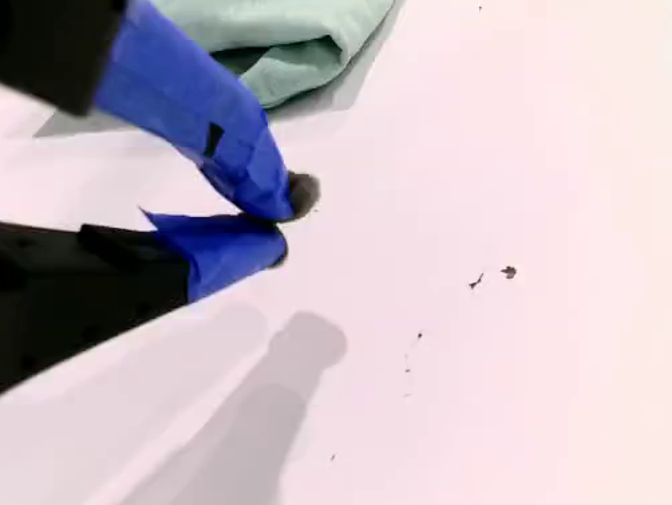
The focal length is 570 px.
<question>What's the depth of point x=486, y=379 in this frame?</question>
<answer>4.6 in</answer>
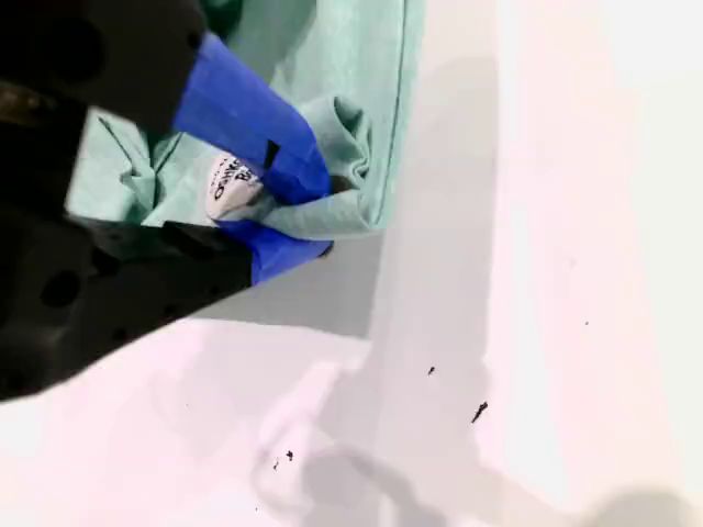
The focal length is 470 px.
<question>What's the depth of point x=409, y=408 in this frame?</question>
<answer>5.8 in</answer>
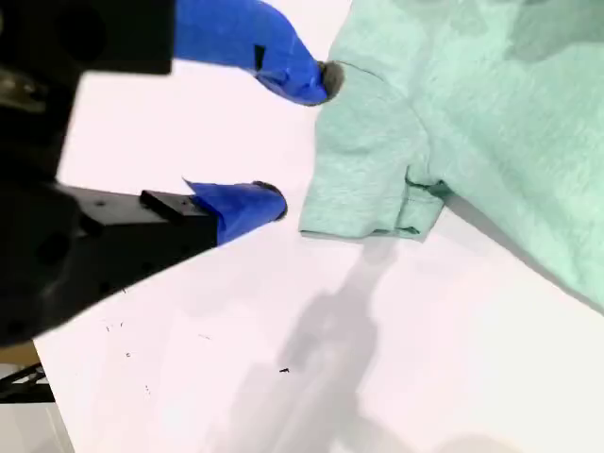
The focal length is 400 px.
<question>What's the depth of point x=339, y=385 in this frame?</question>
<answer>6.5 in</answer>
